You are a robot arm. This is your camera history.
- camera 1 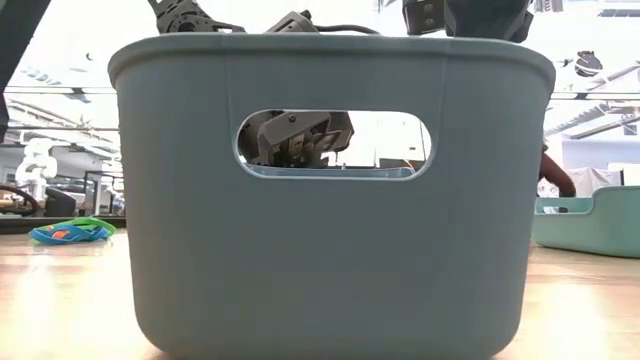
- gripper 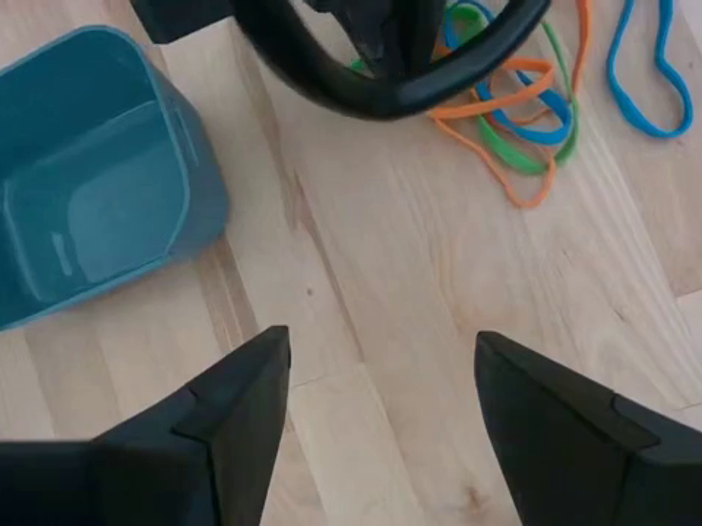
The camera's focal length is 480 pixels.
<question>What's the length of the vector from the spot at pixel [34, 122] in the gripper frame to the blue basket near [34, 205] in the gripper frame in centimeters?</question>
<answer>Approximately 5.4 cm.</answer>
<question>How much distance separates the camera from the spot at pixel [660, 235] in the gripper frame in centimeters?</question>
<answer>Approximately 20.9 cm.</answer>
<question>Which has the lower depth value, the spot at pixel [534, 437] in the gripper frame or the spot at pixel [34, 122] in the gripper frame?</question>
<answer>The spot at pixel [534, 437] in the gripper frame.</answer>
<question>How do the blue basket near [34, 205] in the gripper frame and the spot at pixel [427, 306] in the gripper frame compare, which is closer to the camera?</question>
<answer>The spot at pixel [427, 306] in the gripper frame.</answer>
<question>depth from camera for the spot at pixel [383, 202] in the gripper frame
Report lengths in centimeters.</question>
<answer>Approximately 23.2 cm.</answer>
